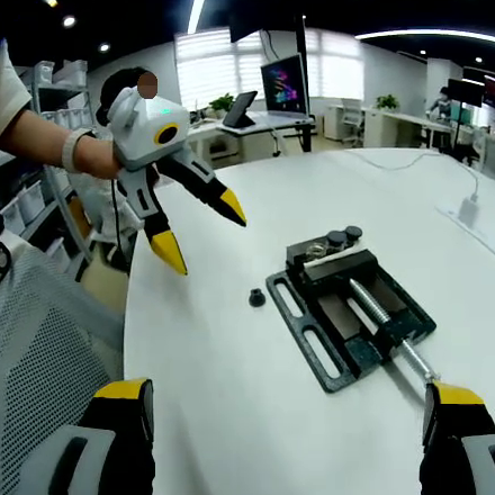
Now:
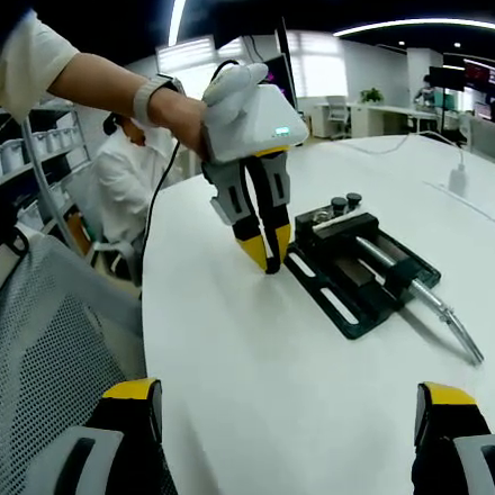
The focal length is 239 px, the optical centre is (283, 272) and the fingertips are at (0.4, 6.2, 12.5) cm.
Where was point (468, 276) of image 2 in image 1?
[465, 326]
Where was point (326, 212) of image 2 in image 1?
[321, 246]
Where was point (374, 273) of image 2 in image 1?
[363, 322]
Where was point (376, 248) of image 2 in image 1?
[370, 296]
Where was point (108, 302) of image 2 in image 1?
[91, 318]
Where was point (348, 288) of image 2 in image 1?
[333, 337]
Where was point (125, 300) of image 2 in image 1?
[108, 318]
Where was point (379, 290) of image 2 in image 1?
[366, 346]
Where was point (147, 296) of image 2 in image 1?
[130, 317]
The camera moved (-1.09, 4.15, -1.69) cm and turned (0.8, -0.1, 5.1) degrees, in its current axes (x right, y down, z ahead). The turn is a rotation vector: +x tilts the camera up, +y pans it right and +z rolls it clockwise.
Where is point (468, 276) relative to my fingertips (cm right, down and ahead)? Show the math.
Match in image 1: (465, 326)
Lens distortion: too large to triangulate
Depth by eye: about 22.8 cm
Right of the camera: about 22.6 cm
Down from the camera: about 0.5 cm
From the fingertips = (right, down, depth) - fingertips = (22.6, 0.5, 22.8) - (0.4, 6.2, 12.5) = (22.2, -5.7, 10.3) cm
Between the fingers? no
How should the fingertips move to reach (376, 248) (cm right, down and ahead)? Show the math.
Match in image 1: (370, 296)
Lens distortion: small
Without the rotation = (370, 296) rotated by (-0.8, 0.1, -5.1) degrees = (373, 292)
Disparity in y = 292 - 248 = 44 px
Pixels from centre = 292 - 272 = 20 px
Depth = (focal length * move down - pixels from centre * move ahead) / disparity = (239 * 4.15 - 20 * (-1.69)) / 44 = (991.85 - (-33.8)) / 44 = 1025.65 / 44 = 23.3 cm
Right of the camera: about 9.6 cm
Down from the camera: about -2.5 cm
From the fingertips = (right, down, depth) - fingertips = (9.6, -2.5, 23.3) - (0.4, 6.2, 12.5) = (9.2, -8.7, 10.8) cm
Between the fingers? no
